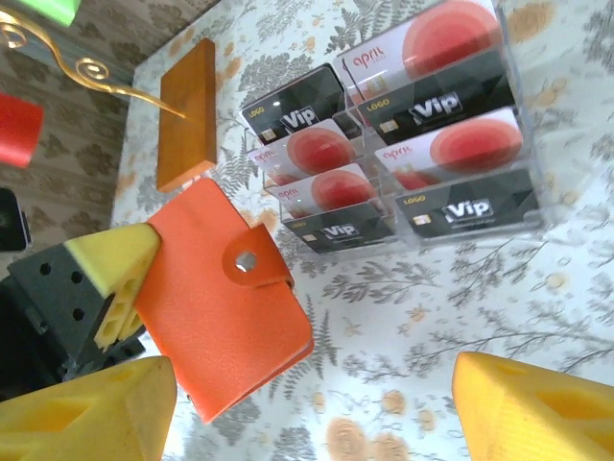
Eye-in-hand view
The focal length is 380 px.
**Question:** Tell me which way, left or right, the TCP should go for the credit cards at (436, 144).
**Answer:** right

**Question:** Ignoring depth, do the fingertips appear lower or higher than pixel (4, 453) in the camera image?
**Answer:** higher

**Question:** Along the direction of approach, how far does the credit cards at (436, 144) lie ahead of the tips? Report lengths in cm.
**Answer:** 16.9

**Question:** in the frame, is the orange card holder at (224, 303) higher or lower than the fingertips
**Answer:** higher

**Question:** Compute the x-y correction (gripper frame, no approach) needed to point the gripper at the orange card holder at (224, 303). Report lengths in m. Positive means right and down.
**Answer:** -0.041, 0.035

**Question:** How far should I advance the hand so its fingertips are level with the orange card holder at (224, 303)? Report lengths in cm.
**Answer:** 7.7

